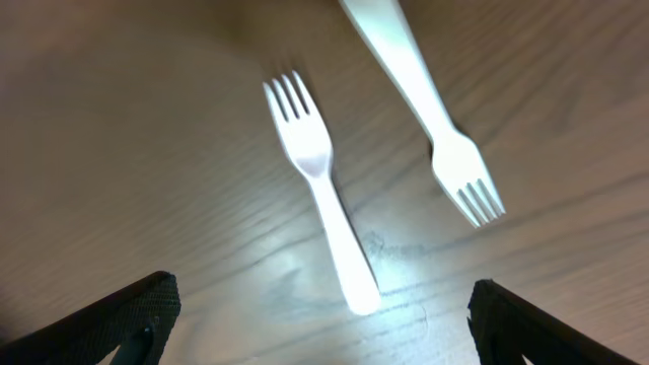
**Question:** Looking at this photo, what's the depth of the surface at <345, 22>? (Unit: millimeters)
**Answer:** About 165 mm.

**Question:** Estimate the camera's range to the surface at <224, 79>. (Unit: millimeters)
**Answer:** About 175 mm.

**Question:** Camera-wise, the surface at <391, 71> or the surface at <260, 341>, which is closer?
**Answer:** The surface at <391, 71>.

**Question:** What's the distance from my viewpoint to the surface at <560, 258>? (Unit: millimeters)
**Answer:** About 211 mm.

